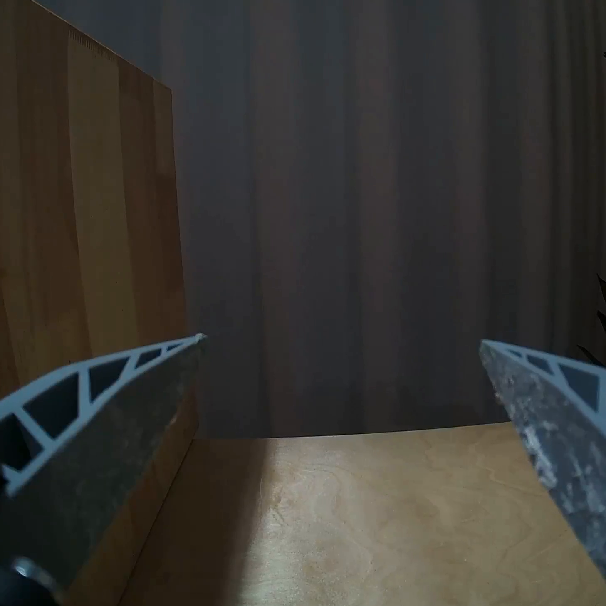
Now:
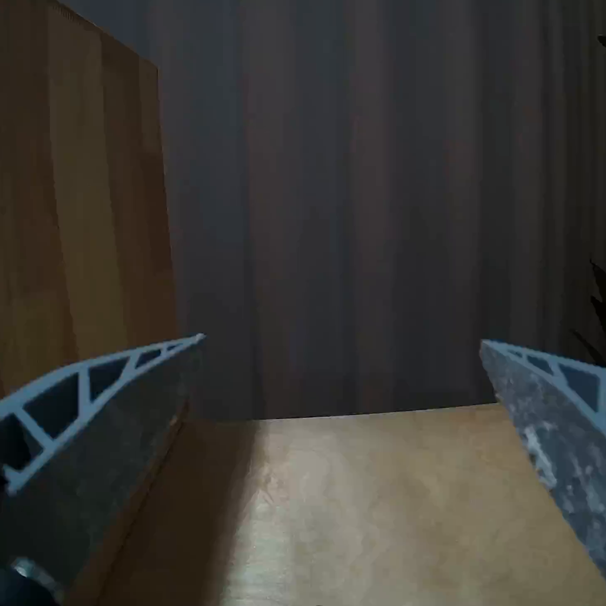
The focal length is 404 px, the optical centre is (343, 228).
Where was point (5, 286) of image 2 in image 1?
[26, 314]
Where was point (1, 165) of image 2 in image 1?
[23, 195]
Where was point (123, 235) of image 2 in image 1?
[138, 256]
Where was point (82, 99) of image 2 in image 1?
[100, 125]
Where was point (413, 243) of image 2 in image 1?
[420, 258]
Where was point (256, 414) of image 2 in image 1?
[265, 431]
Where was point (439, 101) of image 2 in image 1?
[447, 117]
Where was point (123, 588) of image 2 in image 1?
[137, 605]
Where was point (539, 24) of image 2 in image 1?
[546, 40]
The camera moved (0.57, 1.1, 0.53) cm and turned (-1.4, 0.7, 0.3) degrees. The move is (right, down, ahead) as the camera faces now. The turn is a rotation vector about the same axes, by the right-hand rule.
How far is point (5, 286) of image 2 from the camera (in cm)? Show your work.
Match in image 1: (26, 314)
Lens distortion: too large to triangulate
Depth ≈ 18.4 cm
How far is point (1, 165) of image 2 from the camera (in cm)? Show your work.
Match in image 1: (23, 195)
Lens distortion: too large to triangulate
Depth ≈ 18.4 cm
